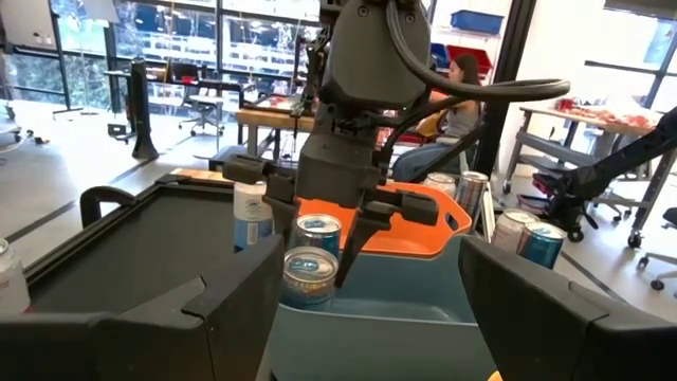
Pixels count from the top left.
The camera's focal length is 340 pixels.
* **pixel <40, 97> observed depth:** 4.29 meters
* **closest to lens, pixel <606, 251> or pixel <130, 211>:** Pixel <130, 211>
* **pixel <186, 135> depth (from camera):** 3.92 meters
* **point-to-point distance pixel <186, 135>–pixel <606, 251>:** 4.30 meters
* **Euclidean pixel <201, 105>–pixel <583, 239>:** 4.01 meters
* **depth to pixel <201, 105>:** 3.73 meters
